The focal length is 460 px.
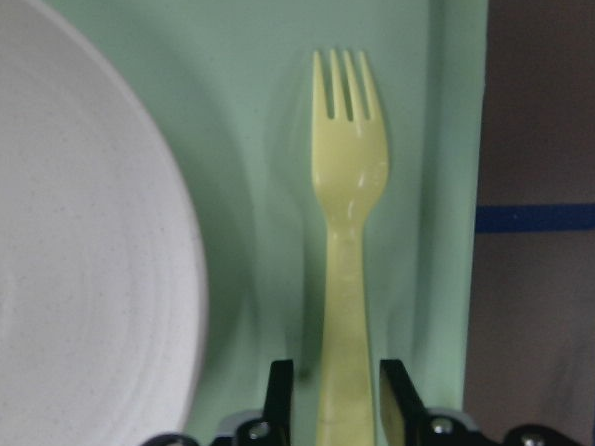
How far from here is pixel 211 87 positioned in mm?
157

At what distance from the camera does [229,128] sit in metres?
0.16

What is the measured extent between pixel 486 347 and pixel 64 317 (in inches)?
6.01

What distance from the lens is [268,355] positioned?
0.548 ft

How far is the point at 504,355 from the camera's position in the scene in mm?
178

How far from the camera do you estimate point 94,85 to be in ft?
0.47

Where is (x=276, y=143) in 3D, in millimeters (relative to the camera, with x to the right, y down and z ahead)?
(-7, -28, 161)

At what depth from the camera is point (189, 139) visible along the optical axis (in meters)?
0.16

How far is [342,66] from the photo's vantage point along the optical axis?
0.526ft

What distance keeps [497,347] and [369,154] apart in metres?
0.09

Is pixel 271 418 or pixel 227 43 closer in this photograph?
pixel 271 418

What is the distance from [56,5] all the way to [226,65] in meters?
0.06

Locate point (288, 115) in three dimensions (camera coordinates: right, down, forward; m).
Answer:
(-0.003, -0.037, 0.161)

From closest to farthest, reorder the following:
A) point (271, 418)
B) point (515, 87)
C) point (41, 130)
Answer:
1. point (271, 418)
2. point (41, 130)
3. point (515, 87)

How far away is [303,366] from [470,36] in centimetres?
13.1

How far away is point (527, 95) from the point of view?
0.17 meters

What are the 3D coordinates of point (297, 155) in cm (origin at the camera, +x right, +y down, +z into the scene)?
(0.0, -2.4, 16.2)

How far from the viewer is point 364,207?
0.533ft

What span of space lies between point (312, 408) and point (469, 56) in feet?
0.45

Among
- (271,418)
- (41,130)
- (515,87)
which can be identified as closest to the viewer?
(271,418)

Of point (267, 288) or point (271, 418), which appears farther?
point (267, 288)

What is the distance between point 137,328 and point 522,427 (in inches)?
4.68
